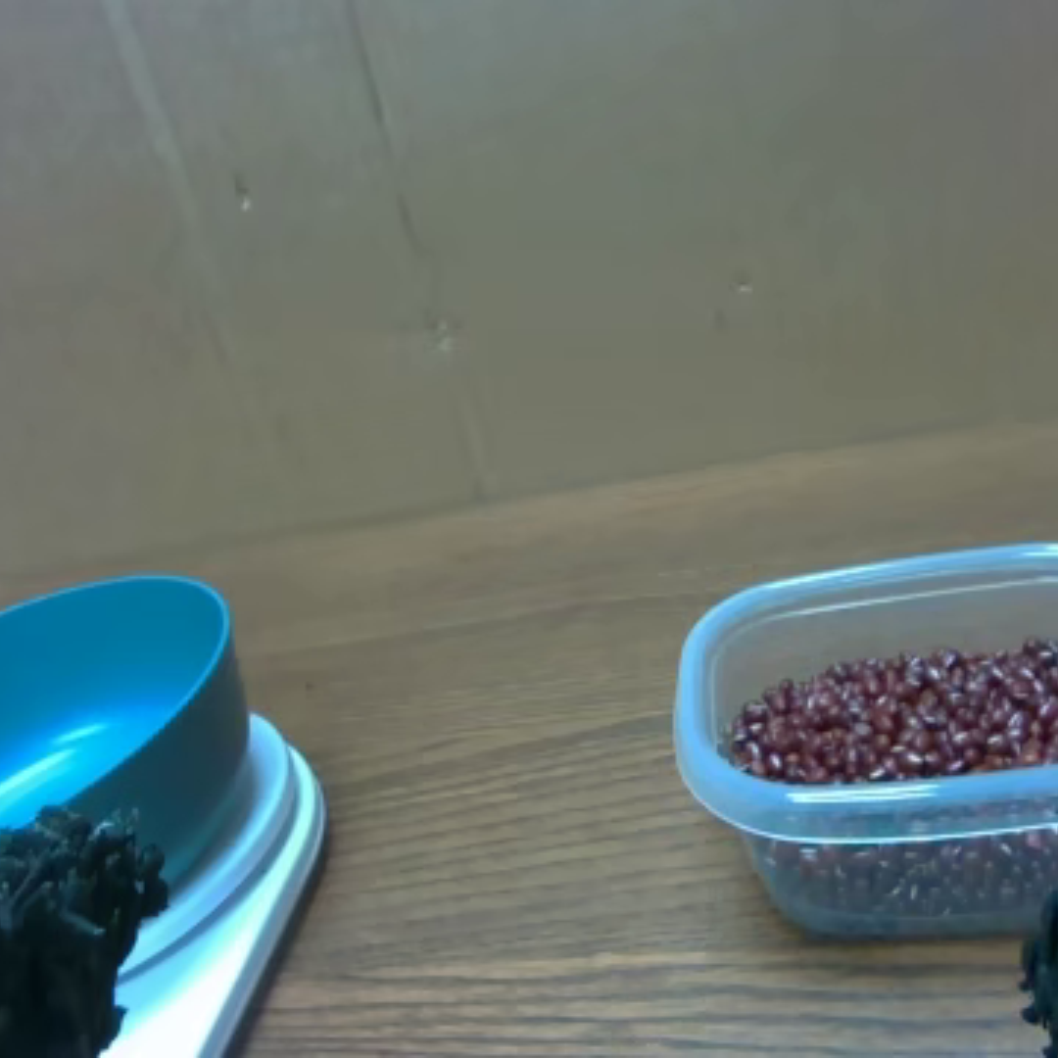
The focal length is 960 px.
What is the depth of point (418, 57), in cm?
53.9
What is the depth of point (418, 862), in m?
0.36
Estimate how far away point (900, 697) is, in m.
0.31
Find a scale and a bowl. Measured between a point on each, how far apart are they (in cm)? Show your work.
Scale: at (195, 965), depth ≈ 30.6 cm
Bowl: at (927, 856), depth ≈ 25.1 cm
Offset in the image plane ≈ 22.4 cm
Depth offset = 30.6 − 25.1 = 5.5 cm
Straight-line distance = √(offset in the image plane² + depth offset²) = √(22.4² + 5.5²) = 23.1 cm
